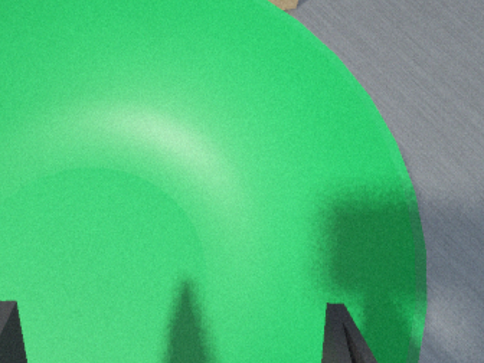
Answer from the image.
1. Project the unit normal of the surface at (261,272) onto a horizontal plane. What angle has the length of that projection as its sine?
Approximately 32°
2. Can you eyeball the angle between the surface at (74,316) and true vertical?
Approximately 90°
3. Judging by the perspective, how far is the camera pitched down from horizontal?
Approximately 65°
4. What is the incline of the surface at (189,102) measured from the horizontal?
Approximately 41°
